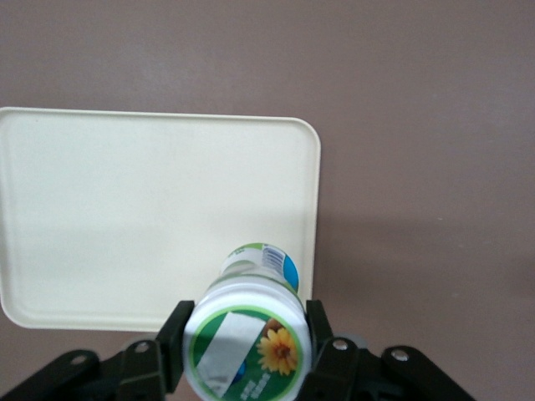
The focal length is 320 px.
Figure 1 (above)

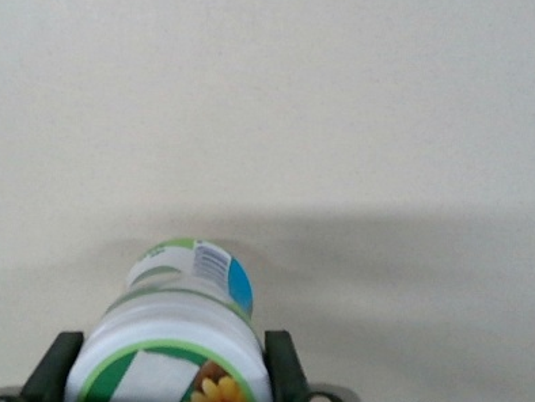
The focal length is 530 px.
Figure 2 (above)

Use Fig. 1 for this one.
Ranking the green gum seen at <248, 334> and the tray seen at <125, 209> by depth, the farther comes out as the tray.
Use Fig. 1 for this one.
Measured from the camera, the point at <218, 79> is 0.365 m away.
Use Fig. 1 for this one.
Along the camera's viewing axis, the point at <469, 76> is 0.367 m out.
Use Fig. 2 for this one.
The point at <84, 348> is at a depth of 0.129 m.
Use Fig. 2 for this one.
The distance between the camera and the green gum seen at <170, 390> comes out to 0.127 m.
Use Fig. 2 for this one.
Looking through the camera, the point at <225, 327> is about 0.133 m away.
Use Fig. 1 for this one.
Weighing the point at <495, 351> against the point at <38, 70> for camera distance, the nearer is the point at <38, 70>.
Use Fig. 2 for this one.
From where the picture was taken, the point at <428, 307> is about 0.253 m away.
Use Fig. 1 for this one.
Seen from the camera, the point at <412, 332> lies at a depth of 0.420 m.
